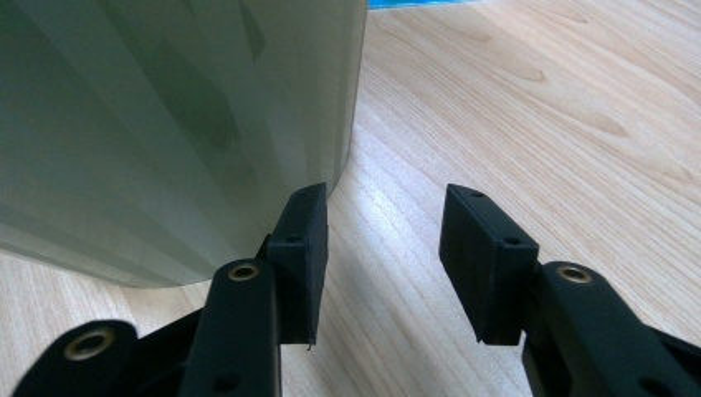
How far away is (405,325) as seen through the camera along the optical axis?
13.7 cm

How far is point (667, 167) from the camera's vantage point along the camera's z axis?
0.560 ft

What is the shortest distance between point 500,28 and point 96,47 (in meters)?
0.230

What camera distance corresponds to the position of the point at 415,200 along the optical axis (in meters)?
0.164

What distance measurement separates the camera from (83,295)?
0.144m

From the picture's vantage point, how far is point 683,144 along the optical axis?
177mm

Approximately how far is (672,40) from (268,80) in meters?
0.260

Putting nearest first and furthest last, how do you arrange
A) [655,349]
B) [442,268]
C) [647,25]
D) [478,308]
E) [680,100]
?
[655,349] < [478,308] < [442,268] < [680,100] < [647,25]

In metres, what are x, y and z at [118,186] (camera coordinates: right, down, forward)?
(-0.054, -0.003, 0.083)

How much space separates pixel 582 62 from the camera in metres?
0.209

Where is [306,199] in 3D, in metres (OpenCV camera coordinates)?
(-0.011, 0.000, 0.093)

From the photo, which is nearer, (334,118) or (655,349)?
(655,349)

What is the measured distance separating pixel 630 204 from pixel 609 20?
13.9 cm

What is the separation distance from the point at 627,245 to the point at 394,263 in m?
0.100

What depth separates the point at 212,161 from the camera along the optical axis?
3.69 inches

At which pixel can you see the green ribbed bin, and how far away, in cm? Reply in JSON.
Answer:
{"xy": [172, 124], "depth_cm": 7.7}

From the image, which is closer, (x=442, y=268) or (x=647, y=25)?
(x=442, y=268)

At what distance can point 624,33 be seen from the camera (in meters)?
0.221
